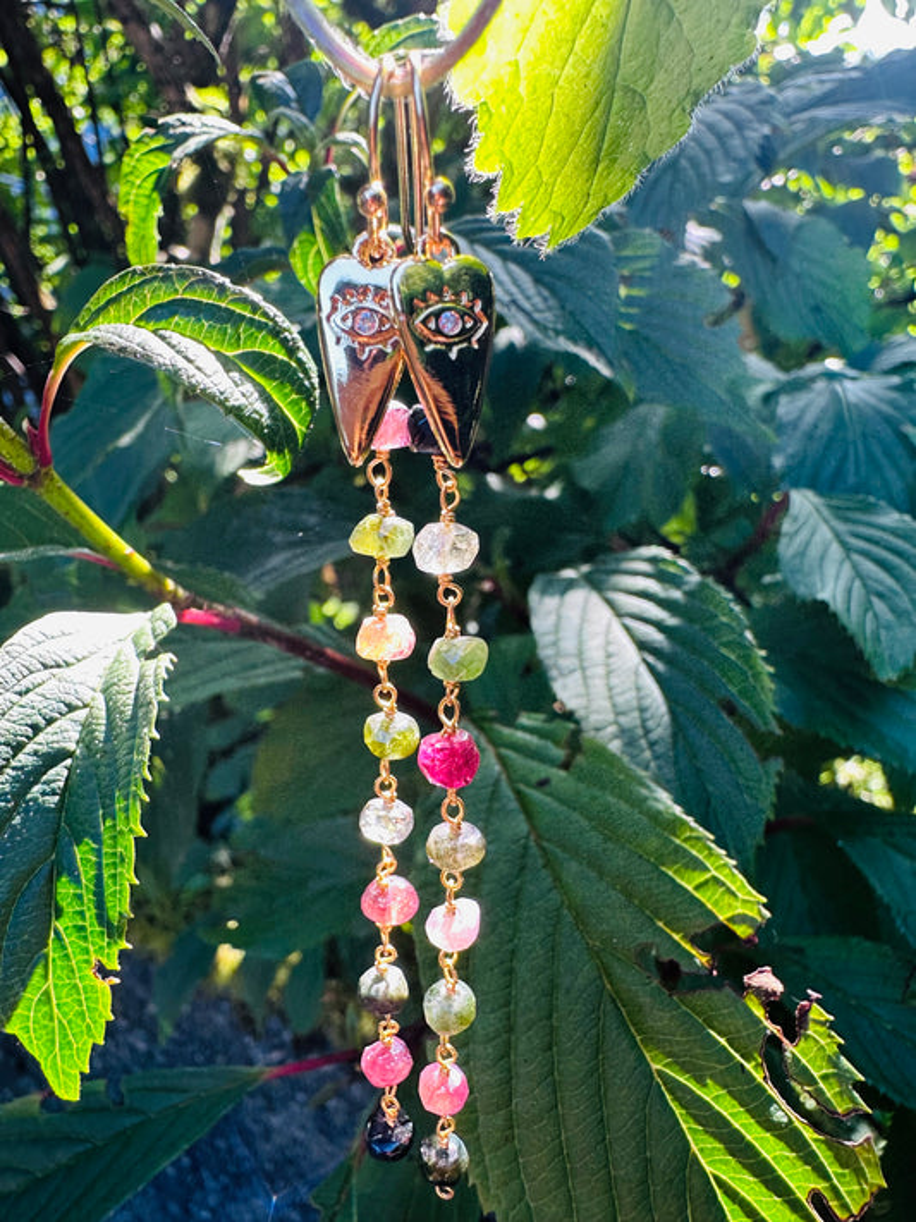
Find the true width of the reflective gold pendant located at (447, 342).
0.6 cm
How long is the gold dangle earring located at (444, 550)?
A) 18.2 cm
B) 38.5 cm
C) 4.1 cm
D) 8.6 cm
D)
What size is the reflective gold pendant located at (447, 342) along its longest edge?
1.5 cm
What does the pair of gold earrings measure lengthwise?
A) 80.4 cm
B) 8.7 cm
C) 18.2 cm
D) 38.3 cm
B)
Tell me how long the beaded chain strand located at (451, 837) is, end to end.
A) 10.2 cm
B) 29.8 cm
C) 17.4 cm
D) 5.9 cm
D)
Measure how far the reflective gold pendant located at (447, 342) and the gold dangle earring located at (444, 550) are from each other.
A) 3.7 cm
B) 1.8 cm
B)
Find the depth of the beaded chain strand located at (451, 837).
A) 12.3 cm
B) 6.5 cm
A)
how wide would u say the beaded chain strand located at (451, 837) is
0.4 cm
